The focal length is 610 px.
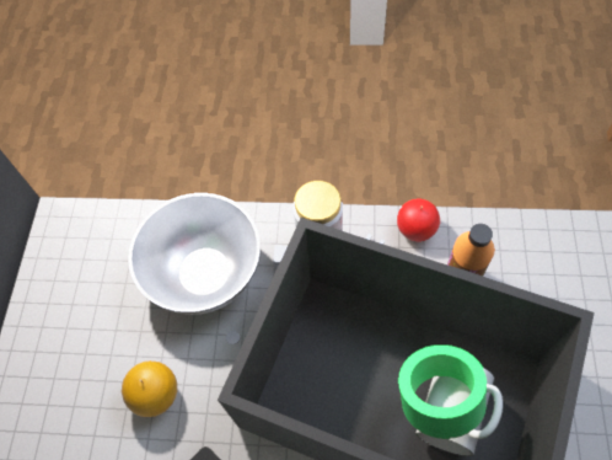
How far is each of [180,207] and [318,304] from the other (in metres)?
0.266

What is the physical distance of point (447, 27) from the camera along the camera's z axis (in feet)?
8.106

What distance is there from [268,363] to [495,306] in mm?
316

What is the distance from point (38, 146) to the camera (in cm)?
228.2

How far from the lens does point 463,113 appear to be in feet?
7.422

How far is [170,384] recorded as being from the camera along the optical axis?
0.828m

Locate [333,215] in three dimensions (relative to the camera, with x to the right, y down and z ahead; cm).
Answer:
(3.9, -2.0, 85.6)

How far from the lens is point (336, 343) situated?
2.946 feet

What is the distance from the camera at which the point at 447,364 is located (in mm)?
775

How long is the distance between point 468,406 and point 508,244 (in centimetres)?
34.6

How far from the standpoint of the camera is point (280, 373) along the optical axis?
0.880m

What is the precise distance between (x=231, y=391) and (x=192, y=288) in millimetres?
280

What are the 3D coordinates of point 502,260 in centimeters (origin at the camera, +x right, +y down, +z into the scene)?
(30.6, 4.7, 95.4)

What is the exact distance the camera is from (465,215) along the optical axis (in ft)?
3.262

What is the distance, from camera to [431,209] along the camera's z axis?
3.069 feet

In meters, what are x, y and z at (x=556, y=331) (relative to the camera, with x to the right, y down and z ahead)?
(0.321, 0.131, 0.782)
